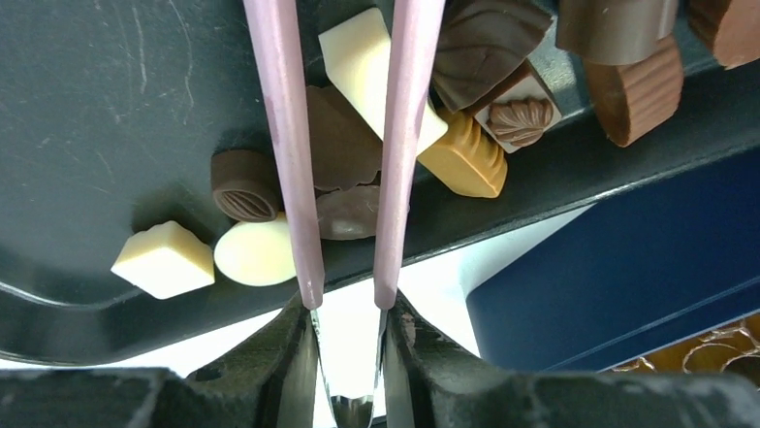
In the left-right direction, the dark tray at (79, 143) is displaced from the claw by 0.081 meters to the left.
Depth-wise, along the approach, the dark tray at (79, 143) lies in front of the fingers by 0.021 meters.
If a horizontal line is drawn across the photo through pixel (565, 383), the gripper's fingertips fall above it.
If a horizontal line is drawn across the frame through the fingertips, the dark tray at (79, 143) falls above it.
